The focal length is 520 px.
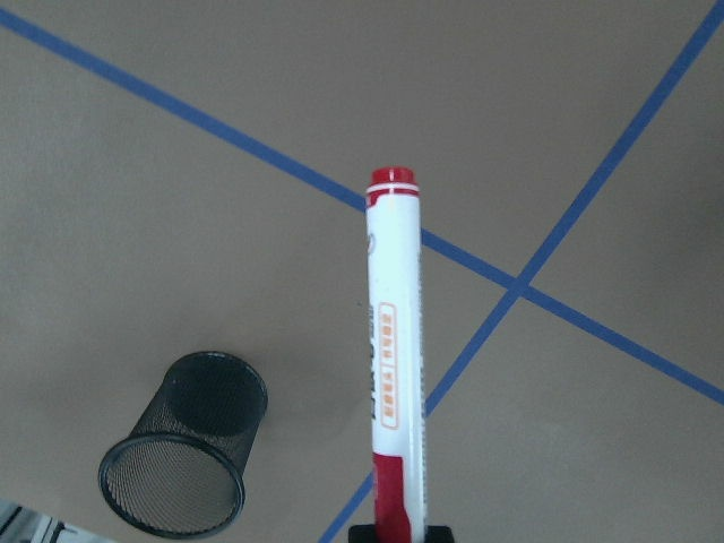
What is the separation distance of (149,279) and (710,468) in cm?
47.5

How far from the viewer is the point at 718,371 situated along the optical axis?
394mm

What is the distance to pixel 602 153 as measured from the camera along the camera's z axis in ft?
1.09

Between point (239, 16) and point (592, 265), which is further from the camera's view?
point (592, 265)

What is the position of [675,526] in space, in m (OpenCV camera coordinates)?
(0.280, 0.226, 0.465)

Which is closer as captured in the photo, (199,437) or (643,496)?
(199,437)

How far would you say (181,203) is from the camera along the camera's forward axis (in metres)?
0.35

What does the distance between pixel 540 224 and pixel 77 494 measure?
45.4cm

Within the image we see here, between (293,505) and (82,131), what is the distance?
343 mm

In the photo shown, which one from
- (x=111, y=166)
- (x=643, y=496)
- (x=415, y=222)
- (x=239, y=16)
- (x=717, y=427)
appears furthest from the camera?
(x=643, y=496)

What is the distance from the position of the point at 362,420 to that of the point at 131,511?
176mm

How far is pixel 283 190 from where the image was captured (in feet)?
1.14

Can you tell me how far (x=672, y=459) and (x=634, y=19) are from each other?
344 millimetres

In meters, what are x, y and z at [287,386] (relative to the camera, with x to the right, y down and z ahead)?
(-0.058, 0.089, 0.414)

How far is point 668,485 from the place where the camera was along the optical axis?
0.45m

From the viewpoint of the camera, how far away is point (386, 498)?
132 mm

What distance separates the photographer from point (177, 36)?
0.31 metres

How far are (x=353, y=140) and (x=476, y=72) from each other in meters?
0.09

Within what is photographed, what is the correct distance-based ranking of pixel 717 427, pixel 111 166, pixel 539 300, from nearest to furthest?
pixel 111 166, pixel 539 300, pixel 717 427

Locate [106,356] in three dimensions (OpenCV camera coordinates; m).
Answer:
(-0.197, 0.064, 0.404)

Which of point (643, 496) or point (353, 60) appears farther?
point (643, 496)

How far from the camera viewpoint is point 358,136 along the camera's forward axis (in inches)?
13.09

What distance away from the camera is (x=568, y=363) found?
39.5 centimetres
